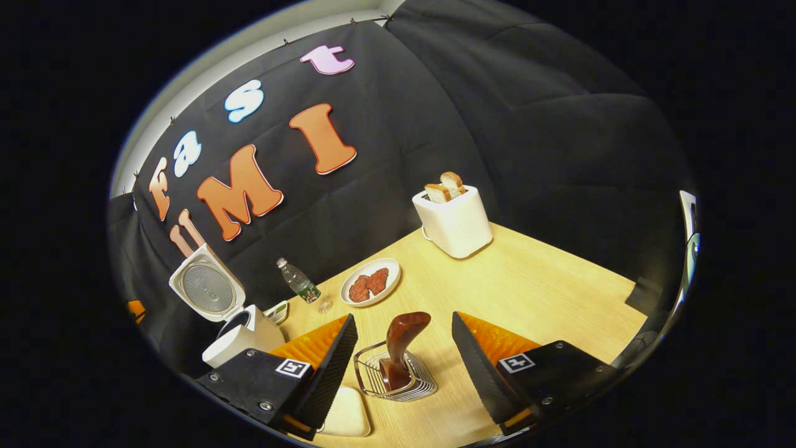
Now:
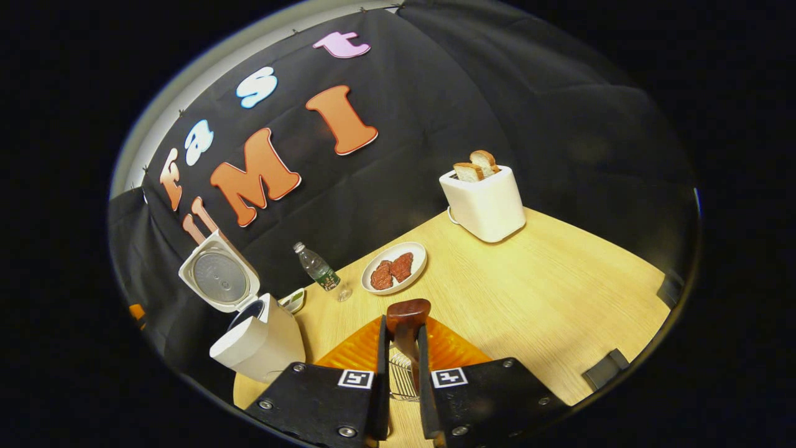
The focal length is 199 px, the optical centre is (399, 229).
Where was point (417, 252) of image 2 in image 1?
[392, 267]
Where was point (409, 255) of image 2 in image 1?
[384, 270]
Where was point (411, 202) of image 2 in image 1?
[388, 219]
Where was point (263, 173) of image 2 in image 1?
[248, 189]
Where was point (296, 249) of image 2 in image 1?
[279, 264]
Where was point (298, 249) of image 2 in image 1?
[281, 264]
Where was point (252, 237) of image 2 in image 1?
[237, 250]
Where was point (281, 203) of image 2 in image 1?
[264, 219]
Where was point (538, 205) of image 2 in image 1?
[506, 220]
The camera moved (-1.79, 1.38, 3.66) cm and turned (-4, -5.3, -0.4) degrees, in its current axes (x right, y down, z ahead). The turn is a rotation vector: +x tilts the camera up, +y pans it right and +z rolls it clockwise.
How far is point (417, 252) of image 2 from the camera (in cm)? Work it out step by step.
Same point in image 1: (392, 267)
Lens distortion: small
Corrected for the turn = (392, 267) rotated by (4, 5.3, 0.4) degrees = (410, 253)
Parallax in x = 410 - 417 = -7 px, too small to triangulate
Estimated depth: about 54.5 cm
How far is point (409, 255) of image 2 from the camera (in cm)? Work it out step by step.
Same point in image 1: (384, 270)
Lens distortion: small
Corrected for the turn = (384, 270) rotated by (4, 5.3, 0.4) degrees = (402, 256)
Parallax in x = 402 - 409 = -7 px, too small to triangulate
Estimated depth: about 55.4 cm
